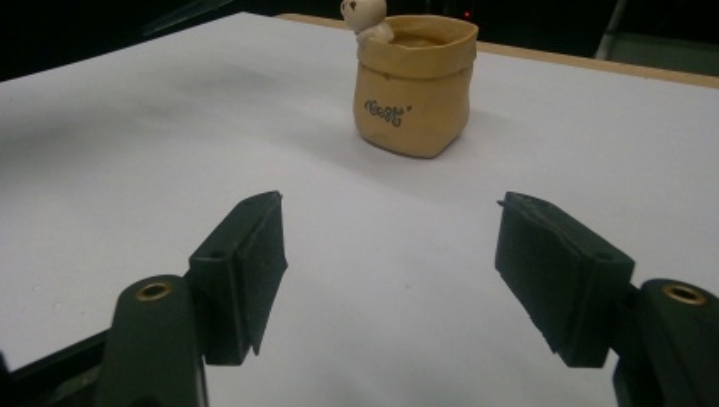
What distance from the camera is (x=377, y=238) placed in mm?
204

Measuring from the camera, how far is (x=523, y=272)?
9.0 cm

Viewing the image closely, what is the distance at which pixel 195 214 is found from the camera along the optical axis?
0.230m

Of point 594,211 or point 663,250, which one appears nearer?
point 663,250

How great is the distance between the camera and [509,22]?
1649mm

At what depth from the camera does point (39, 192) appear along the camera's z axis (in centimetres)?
25.9

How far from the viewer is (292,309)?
0.172m

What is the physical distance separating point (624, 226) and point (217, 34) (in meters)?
0.559

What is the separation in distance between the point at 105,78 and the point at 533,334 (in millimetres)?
504

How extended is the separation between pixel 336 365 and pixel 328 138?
18.5 cm

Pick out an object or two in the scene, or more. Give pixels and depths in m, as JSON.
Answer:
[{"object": "pot", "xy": [414, 83], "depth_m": 0.225}]

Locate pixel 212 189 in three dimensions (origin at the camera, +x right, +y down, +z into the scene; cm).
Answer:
(-9.9, -1.0, 24.9)

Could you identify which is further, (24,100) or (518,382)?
(24,100)

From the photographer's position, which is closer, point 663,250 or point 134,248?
point 663,250

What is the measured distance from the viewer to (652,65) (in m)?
1.330

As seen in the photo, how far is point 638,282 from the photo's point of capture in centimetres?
16.9

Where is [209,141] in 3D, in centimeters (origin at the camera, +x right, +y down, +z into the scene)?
(-12.2, -5.0, 30.0)

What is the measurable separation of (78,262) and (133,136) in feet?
0.490
